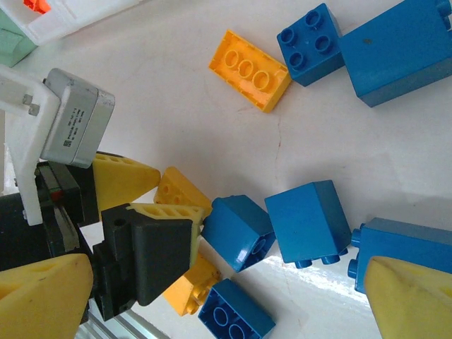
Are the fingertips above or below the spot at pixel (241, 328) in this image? above
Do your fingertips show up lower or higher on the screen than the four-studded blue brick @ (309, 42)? lower
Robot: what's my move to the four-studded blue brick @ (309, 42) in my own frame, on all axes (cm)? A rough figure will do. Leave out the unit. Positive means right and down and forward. [5, -7, 10]
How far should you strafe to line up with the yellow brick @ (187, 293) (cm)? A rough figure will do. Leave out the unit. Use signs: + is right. -3
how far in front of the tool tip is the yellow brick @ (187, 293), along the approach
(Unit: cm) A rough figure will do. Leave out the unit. 7
